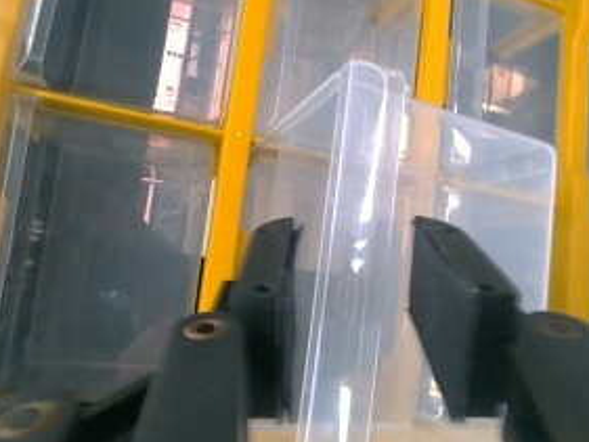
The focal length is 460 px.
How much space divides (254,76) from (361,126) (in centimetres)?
11.3

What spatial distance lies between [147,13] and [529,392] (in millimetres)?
203

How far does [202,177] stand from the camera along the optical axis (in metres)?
0.202

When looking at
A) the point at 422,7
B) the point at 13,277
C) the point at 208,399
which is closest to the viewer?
the point at 208,399

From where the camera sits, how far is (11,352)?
171 millimetres

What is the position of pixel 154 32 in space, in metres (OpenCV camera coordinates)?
(-0.061, -0.082, 0.200)

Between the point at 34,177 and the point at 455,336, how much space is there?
0.163 metres

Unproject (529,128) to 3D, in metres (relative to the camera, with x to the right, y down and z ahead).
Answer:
(0.135, -0.053, 0.258)

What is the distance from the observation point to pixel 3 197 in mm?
168

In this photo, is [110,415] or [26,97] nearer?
[110,415]

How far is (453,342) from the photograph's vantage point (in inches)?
3.19

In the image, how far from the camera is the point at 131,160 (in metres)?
0.193

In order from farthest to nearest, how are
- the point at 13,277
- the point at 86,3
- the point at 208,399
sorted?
the point at 86,3
the point at 13,277
the point at 208,399

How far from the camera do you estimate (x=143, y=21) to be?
19.9 centimetres

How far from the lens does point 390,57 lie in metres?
0.236

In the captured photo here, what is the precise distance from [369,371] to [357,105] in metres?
0.063

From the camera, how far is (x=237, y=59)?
206mm

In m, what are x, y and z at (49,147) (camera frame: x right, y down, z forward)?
(-0.096, -0.029, 0.182)

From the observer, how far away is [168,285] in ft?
0.641

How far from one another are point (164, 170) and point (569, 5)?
0.254 metres

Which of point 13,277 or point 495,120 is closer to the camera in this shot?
point 13,277

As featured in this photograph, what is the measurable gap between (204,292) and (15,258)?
71 mm

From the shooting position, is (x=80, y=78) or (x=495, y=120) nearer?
(x=80, y=78)
